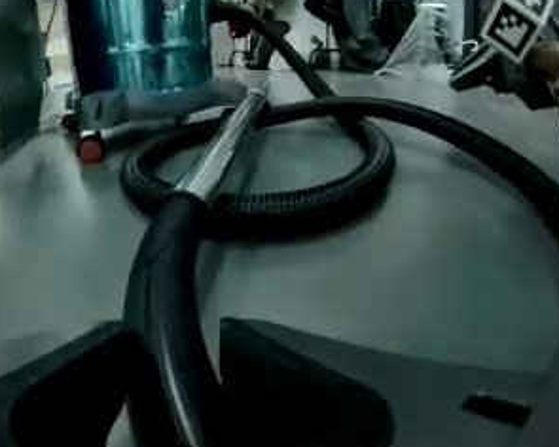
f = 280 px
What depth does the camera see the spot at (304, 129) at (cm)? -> Around 56 cm.
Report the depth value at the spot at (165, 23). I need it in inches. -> The depth is 15 in.
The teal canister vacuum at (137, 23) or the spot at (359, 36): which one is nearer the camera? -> The teal canister vacuum at (137, 23) is nearer.
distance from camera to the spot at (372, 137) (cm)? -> 45 cm or so.
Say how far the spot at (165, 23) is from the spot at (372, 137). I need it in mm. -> ~381 mm
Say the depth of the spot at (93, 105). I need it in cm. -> Somewhere near 37 cm.
